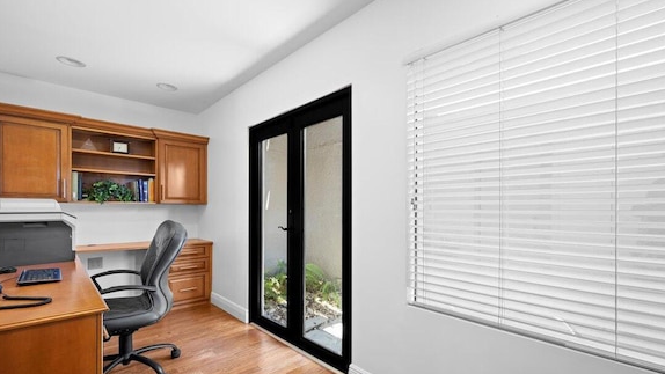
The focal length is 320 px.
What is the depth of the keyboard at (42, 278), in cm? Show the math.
Edges: (17, 279), (62, 274)
Actual size: about 26.4 cm
Size in the image = sqrt((62 - 17)^2 + (279 - 274)^2) = 45 px
Depth = focal length * actual size / size in the image = 320 * 26.4 / 45 = 187.7 cm
